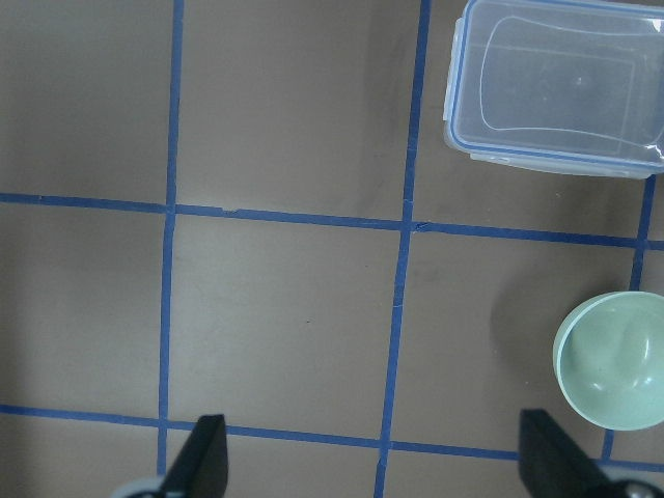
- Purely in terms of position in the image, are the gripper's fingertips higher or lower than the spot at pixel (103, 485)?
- higher
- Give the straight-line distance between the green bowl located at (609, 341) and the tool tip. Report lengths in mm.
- 431 millimeters
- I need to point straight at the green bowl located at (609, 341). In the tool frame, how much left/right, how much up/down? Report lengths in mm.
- right: 269 millimeters / down: 74 millimeters
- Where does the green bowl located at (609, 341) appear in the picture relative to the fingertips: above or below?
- above
